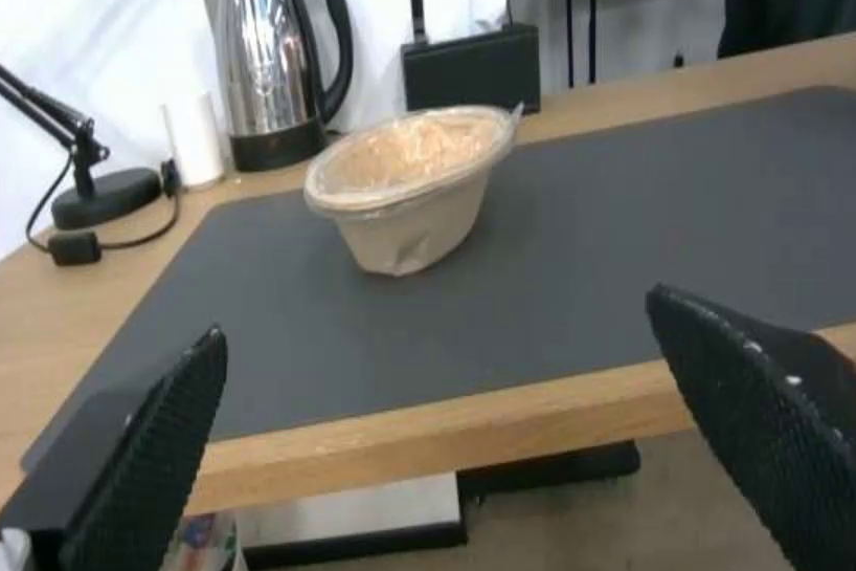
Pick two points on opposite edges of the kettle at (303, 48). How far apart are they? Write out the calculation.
Physical size: about 19.8 cm
Edges: (218, 63), (351, 41)
Size in pixels = sqrt((351 - 218)^2 + (63 - 41)^2) = 135 px
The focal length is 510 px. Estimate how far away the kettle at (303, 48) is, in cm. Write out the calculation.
Distance from the camera = focal length * physical size / size in pixels = 510 * 19.8 / 135 = 74.8 cm
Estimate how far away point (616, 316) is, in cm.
28.3
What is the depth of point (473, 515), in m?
1.277
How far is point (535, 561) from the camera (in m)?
1.157
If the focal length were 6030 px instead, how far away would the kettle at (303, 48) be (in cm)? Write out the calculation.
Distance from the camera = focal length * physical size / size in pixels = 6030 * 19.8 / 135 = 884.4 cm
